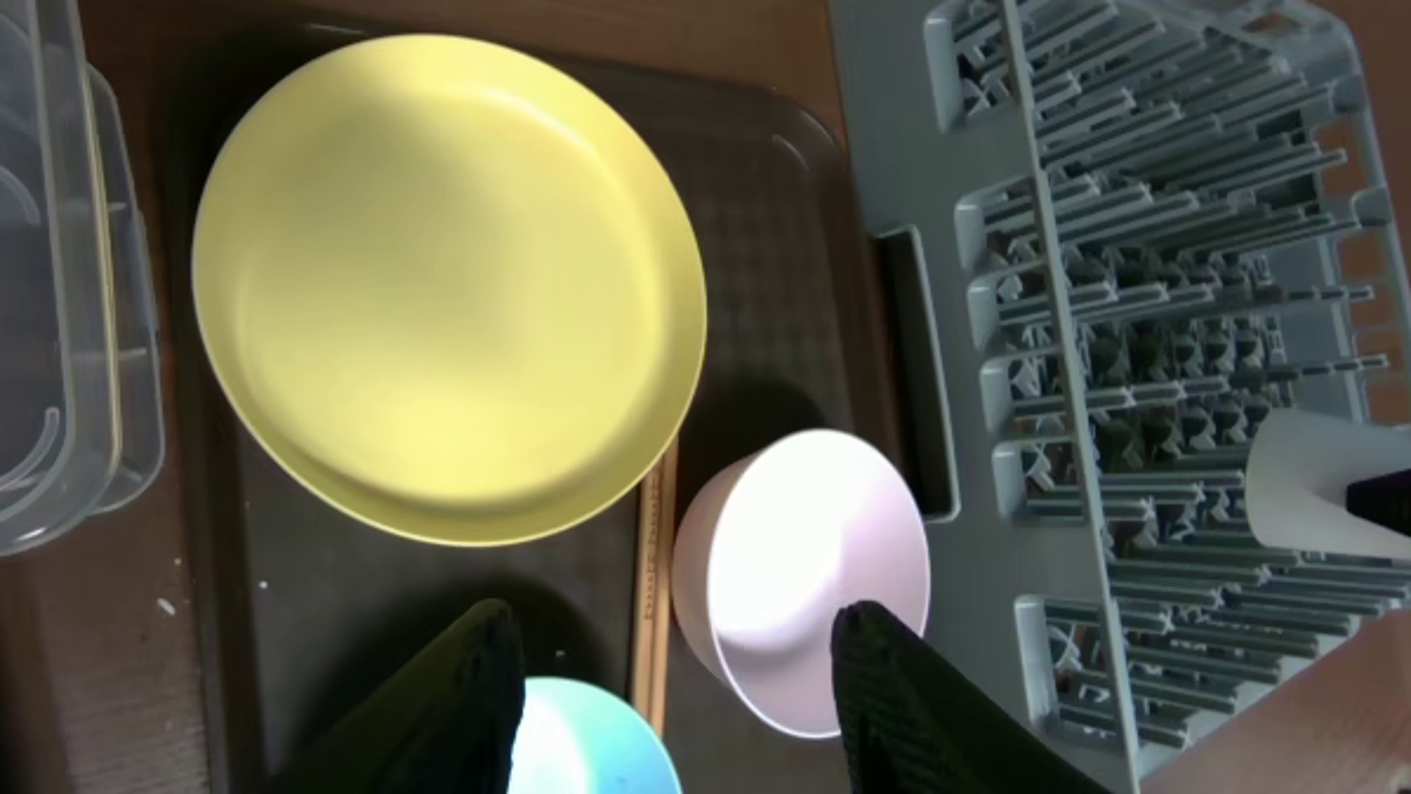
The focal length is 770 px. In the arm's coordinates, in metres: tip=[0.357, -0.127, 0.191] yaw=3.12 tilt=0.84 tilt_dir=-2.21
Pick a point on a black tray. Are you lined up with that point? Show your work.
Black tray: pixel (326, 594)
Going straight down, the gripper lands at: (354, 564)
Offset right in the image ~ -0.008 m
Offset up in the image ~ -0.010 m
Image right, in the arm's axes = (cos(yaw), sin(yaw)) = (cos(3.12), sin(3.12)) = (-1.000, 0.022)
Image up, in the arm's axes = (-sin(yaw), cos(yaw)) = (-0.022, -1.000)
Move = offset right * image right + offset up * image up = -0.008 * (-1.000, 0.022) + (-0.010) * (-0.022, -1.000) = (0.008, 0.010) m
New position = tip + move = (0.357, -0.127) + (0.008, 0.010) = (0.365, -0.117) m
Length of the move = sqrt(0.008**2 + 0.010**2) = 0.013 m
Lined up (within 0.02 m)? 0.013 < 0.02, so yes
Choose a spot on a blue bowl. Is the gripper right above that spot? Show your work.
Blue bowl: pixel (587, 748)
Going straight down, the gripper lands at: (354, 564)
Offset right in the image ~ 0.081 m
Offset up in the image ~ -0.064 m
Image right, in the arm's axes = (cos(yaw), sin(yaw)) = (cos(3.12), sin(3.12)) = (-1.000, 0.022)
Image up, in the arm's axes = (-sin(yaw), cos(yaw)) = (-0.022, -1.000)
Move = offset right * image right + offset up * image up = 0.081 * (-1.000, 0.022) + (-0.064) * (-0.022, -1.000) = (-0.080, 0.066) m
New position = tip + move = (0.357, -0.127) + (-0.080, 0.066) = (0.277, -0.061) m
Length of the move = sqrt((-0.080)**2 + 0.066**2) = 0.104 m
Lined up (within 0.02 m)? 0.104 >= 0.02, so no
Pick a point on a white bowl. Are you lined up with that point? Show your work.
White bowl: pixel (802, 531)
Going straight down, the gripper lands at: (354, 564)
Offset right in the image ~ 0.191 m
Offset up in the image ~ 0.012 m
Image right, in the arm's axes = (cos(yaw), sin(yaw)) = (cos(3.12), sin(3.12)) = (-1.000, 0.022)
Image up, in the arm's axes = (-sin(yaw), cos(yaw)) = (-0.022, -1.000)
Move = offset right * image right + offset up * image up = 0.191 * (-1.000, 0.022) + 0.012 * (-0.022, -1.000) = (-0.191, -0.008) m
New position = tip + move = (0.357, -0.127) + (-0.191, -0.008) = (0.166, -0.135) m
Length of the move = sqrt((-0.191)**2 + (-0.008)**2) = 0.191 m
Lined up (within 0.02 m)? 0.191 >= 0.02, so no
